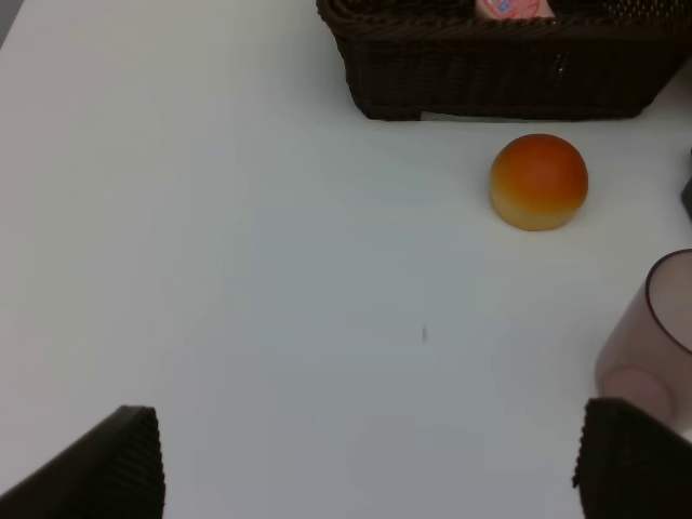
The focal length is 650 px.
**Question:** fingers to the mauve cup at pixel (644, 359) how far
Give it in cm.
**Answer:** 24.6 centimeters

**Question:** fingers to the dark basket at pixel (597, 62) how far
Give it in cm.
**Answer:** 41.3 centimeters

